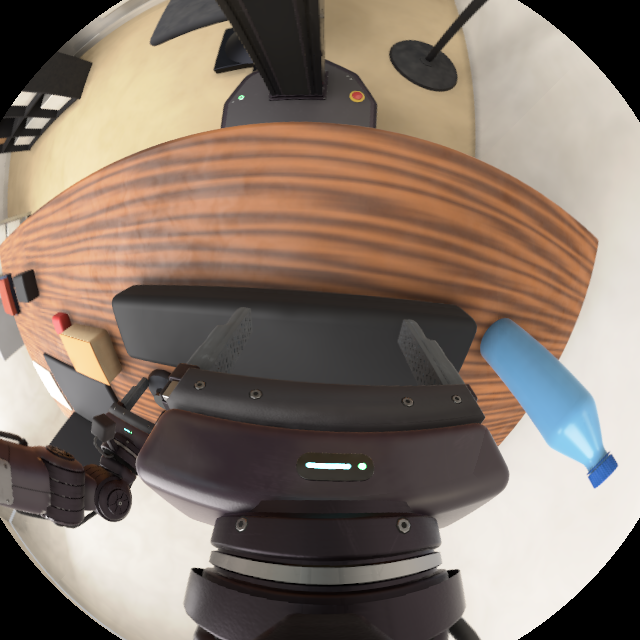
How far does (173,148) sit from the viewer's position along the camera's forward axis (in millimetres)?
175

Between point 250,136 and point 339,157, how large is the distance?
0.325 ft

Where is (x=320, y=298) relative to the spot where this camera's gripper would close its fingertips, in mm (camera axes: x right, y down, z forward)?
(-5, -26, 63)

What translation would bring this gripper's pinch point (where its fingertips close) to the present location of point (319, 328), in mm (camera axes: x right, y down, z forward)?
(-6, 4, 47)

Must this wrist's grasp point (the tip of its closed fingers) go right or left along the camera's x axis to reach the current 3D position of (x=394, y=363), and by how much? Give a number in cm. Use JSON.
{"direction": "right", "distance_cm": 7.4}

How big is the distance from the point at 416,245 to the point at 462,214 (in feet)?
0.240

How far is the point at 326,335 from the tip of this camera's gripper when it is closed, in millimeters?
51

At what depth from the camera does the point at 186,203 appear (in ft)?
0.687

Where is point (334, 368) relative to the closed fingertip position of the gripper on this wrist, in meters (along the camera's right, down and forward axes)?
(0.010, 0.046, 0.068)

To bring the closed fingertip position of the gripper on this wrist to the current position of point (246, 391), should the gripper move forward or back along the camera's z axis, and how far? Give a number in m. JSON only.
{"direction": "back", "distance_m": 0.094}

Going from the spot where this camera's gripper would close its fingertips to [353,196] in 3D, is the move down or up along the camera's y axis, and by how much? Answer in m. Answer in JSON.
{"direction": "up", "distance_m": 0.132}

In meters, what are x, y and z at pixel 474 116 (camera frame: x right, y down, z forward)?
(0.747, -0.984, 0.588)

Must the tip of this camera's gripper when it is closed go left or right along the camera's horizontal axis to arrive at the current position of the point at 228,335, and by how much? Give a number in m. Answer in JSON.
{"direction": "left", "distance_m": 0.058}

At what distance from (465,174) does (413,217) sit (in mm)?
91

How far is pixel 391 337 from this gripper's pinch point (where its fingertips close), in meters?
0.083

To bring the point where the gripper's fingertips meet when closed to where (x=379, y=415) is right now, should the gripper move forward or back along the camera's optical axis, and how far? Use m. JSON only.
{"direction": "back", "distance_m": 0.100}

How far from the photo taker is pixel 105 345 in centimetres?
28.6

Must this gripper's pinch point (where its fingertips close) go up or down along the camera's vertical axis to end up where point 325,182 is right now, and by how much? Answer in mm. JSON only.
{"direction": "up", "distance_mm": 145}

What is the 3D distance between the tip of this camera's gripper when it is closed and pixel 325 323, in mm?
45

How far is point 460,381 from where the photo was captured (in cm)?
9.6
